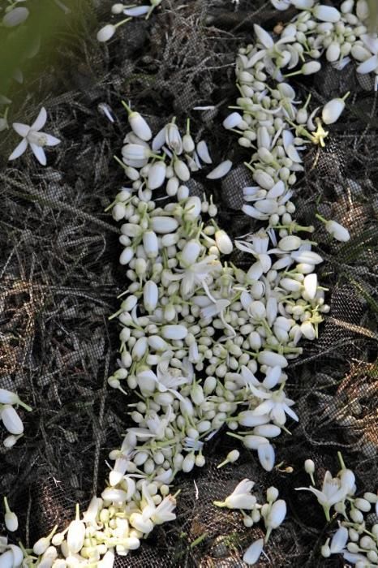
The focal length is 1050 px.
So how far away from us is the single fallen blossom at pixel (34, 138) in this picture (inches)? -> Around 27.5in
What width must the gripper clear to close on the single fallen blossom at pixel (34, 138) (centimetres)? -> Around 3.9cm
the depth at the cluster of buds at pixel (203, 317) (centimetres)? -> Around 69.1cm
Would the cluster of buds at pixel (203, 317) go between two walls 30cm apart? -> Yep
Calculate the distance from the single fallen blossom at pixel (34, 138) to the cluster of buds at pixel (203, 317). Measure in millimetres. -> Around 163mm
